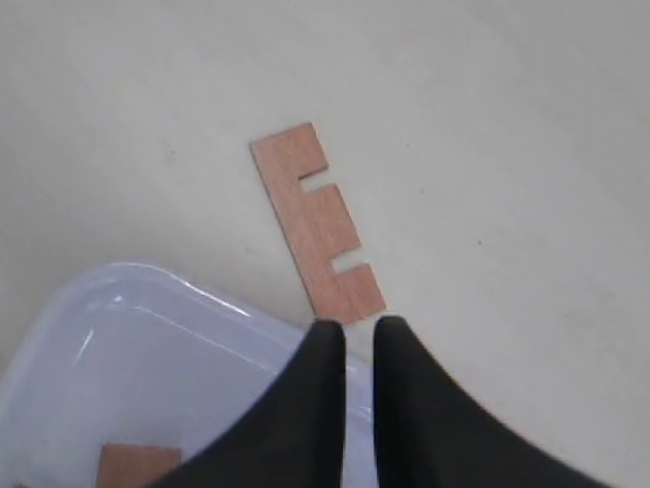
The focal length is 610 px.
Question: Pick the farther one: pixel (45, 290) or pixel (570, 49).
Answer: pixel (570, 49)

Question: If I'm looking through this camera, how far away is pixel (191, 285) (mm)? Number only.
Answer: 224

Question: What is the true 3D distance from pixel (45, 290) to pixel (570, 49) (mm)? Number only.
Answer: 228

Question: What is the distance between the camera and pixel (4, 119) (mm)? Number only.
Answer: 229

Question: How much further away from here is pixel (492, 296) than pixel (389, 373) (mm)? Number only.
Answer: 142

